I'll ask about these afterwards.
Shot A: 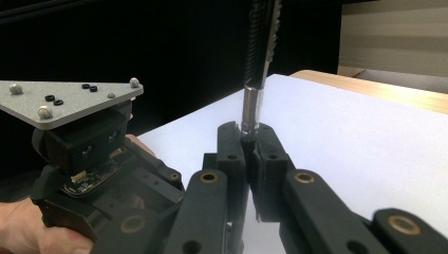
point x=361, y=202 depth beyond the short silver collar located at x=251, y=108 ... 16 centimeters.
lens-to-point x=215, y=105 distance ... 55 centimeters.
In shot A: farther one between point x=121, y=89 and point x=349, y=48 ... Point x=349, y=48.
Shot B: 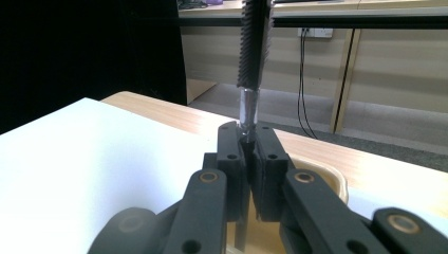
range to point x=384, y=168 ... 31 centimeters.
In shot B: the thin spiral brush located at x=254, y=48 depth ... 7 centimeters.
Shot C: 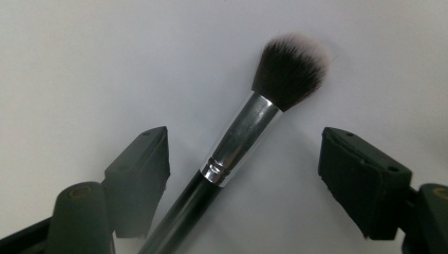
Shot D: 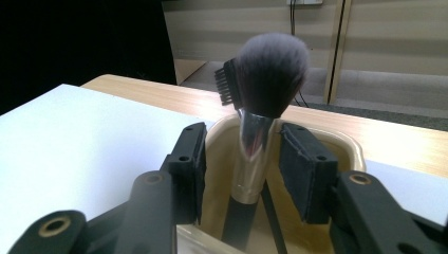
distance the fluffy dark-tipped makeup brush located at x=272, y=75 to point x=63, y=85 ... 60 centimeters.
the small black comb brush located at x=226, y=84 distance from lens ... 12 centimeters.
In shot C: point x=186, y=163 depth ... 14 centimeters.
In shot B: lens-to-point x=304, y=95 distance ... 144 centimeters.
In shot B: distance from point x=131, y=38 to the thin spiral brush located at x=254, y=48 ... 155 centimeters.
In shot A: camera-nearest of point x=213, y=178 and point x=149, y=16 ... Point x=213, y=178.
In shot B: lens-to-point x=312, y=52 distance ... 126 centimeters.
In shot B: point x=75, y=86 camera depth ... 127 centimeters.
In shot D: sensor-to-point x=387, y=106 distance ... 134 centimeters.
